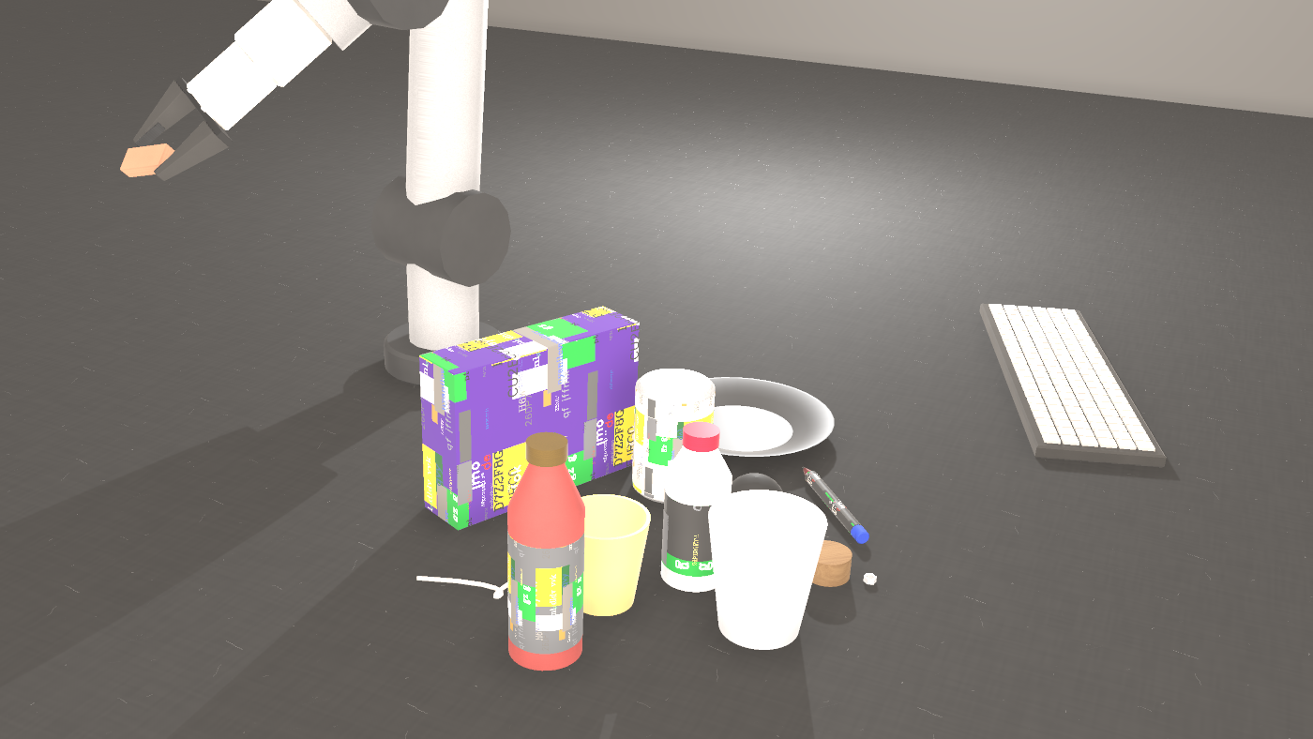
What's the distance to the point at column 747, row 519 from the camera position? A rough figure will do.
102 cm.

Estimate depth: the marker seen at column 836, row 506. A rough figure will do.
118 cm.

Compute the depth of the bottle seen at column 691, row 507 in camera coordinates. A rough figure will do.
103 cm.

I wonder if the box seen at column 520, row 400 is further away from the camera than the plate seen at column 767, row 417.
No.

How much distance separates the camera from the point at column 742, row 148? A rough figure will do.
254 cm.

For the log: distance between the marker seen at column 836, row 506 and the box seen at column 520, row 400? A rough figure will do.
31 cm.

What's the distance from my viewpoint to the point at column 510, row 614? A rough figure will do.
95 cm.

